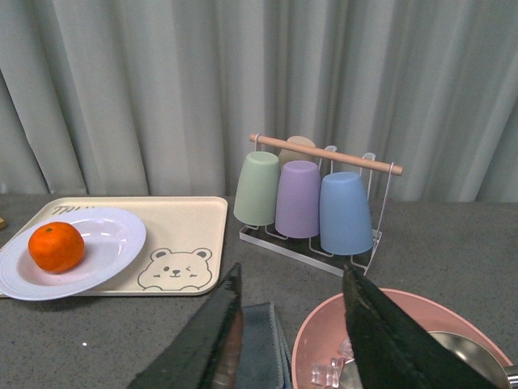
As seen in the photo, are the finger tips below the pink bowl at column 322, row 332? No.
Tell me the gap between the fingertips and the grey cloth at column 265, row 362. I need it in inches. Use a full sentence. Measured at the fingertips, my distance to the grey cloth is 12.8in.
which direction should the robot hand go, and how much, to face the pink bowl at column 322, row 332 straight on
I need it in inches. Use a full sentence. In the plane normal to the approach direction, the tool must move to align with the pink bowl by 2.4in right and 9.1in down.
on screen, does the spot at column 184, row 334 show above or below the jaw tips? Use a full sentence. In the image, the spot at column 184, row 334 is below the jaw tips.
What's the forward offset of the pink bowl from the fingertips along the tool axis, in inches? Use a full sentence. Along the gripper's pointing direction, the pink bowl lies ahead of the fingertips by 6.0in.
